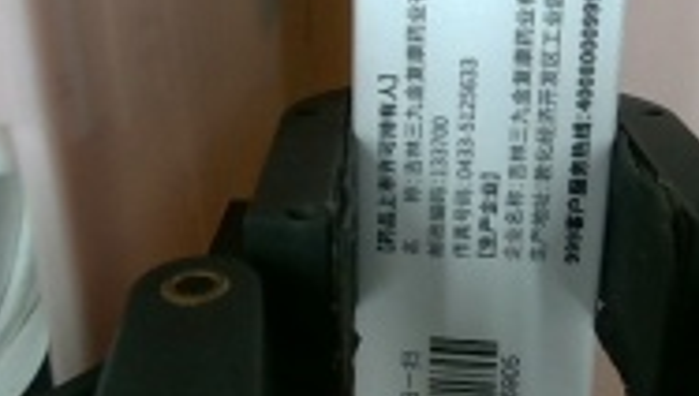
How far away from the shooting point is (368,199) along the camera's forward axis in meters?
0.08

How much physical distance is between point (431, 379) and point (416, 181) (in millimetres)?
21

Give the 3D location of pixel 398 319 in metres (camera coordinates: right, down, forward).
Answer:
(0.005, 0.012, 0.082)

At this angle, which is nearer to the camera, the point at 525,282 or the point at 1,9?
the point at 1,9

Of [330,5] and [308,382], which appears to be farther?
[330,5]

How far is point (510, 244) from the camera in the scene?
0.256 ft

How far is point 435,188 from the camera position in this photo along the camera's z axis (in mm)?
77

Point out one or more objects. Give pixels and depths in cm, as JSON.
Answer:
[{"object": "white medicine carton", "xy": [487, 31], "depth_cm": 7.2}]

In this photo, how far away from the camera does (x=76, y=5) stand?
6.4 centimetres

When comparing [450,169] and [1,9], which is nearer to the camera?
[1,9]

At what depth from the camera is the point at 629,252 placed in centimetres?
7.5

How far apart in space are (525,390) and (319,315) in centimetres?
2.5

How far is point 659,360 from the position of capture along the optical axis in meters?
0.07

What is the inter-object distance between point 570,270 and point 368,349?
22mm

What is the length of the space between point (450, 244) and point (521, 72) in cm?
1.8

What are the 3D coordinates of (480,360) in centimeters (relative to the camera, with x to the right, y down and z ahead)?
(1.3, 1.6, 8.3)

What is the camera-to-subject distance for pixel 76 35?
0.06 meters

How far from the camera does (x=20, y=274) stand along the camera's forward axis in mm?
256
